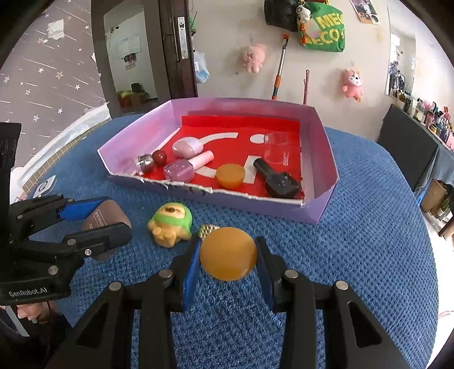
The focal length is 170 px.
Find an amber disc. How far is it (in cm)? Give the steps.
Position in the image: (228, 254)
Edge pixels: (222, 281), (229, 226)
Apparent size = √((229 - 222)² + (281 - 226)²) = 55 px
True size ≈ 3.7 cm
Distance = focal length · true size / apparent size = 170 · 3.7 / 55 = 11.4 cm
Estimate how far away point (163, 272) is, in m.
0.078
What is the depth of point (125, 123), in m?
0.486
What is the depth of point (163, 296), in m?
0.063
